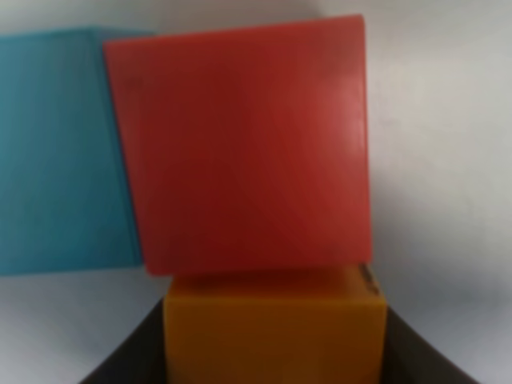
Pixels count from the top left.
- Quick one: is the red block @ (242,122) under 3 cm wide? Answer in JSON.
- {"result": false}
